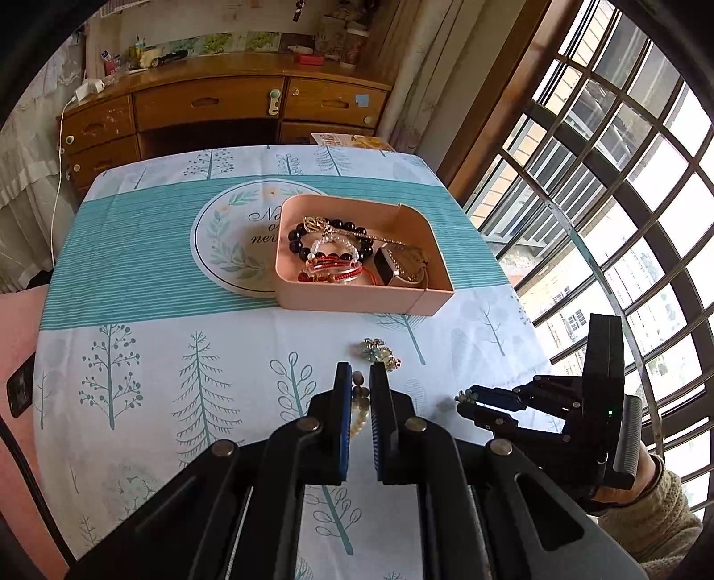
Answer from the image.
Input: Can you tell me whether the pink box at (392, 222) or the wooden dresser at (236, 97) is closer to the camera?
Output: The pink box, it seems.
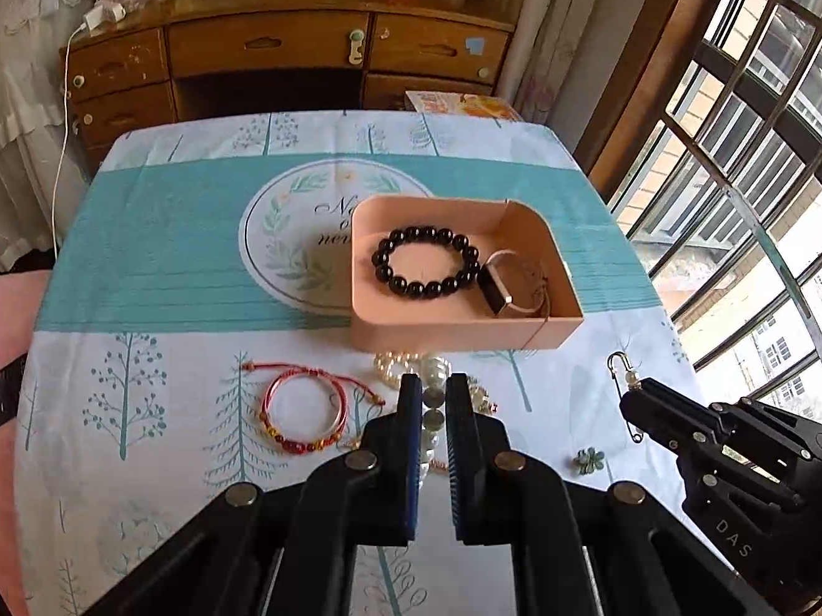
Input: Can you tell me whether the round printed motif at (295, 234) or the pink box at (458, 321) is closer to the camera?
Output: The pink box, it seems.
